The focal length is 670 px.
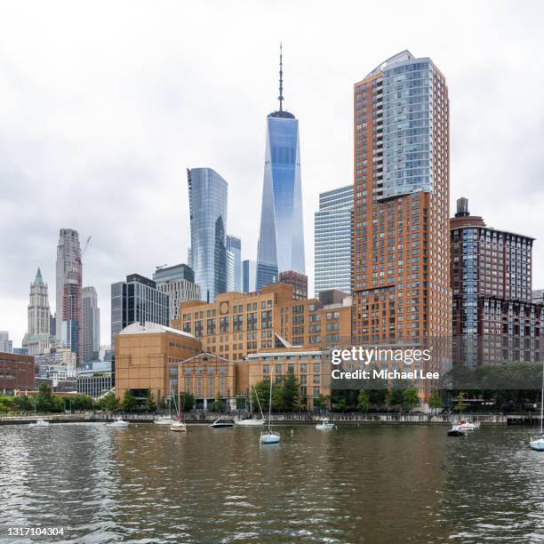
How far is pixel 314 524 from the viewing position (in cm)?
5256

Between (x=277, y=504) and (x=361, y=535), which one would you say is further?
(x=277, y=504)

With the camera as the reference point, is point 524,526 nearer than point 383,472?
Yes

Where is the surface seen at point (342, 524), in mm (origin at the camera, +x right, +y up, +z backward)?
(5542, -19834, -52281)

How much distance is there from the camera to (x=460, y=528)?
51375 mm

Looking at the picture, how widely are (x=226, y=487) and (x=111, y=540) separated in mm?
21775

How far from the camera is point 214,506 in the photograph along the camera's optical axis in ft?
194

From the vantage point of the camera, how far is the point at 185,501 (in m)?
61.3

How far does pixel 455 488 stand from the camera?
68438 millimetres

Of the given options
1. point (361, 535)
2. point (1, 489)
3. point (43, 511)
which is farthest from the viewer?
point (1, 489)

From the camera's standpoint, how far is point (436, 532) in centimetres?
4984

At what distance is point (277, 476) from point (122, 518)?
25.6 meters

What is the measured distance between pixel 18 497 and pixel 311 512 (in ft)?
97.0

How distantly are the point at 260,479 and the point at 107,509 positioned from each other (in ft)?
68.0

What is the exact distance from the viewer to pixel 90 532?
5056 centimetres

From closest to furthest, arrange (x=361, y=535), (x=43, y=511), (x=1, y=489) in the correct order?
(x=361, y=535)
(x=43, y=511)
(x=1, y=489)

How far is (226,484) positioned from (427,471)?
24.9m

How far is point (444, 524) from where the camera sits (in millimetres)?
52344

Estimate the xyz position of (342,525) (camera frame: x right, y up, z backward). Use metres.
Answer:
(5.51, -19.80, -52.00)

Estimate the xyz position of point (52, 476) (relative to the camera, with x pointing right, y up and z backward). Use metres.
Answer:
(-25.99, -24.30, -79.06)

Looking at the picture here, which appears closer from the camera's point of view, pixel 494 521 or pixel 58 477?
pixel 494 521

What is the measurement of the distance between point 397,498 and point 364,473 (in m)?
15.7

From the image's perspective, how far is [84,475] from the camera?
3140 inches
